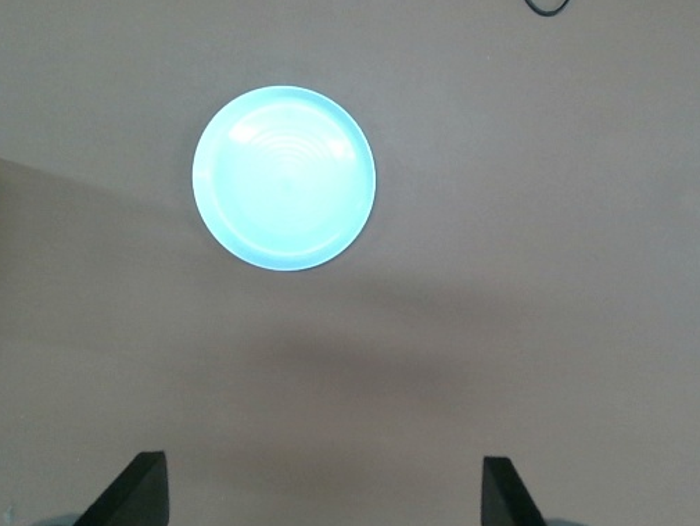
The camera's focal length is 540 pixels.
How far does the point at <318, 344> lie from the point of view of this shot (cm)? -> 59.1 cm
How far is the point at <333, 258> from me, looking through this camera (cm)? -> 57.9 cm
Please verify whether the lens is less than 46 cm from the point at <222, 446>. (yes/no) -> No
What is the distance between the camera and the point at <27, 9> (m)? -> 0.543 m
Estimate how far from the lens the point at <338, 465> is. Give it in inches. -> 24.1 in
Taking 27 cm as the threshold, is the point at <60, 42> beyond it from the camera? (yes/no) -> Yes
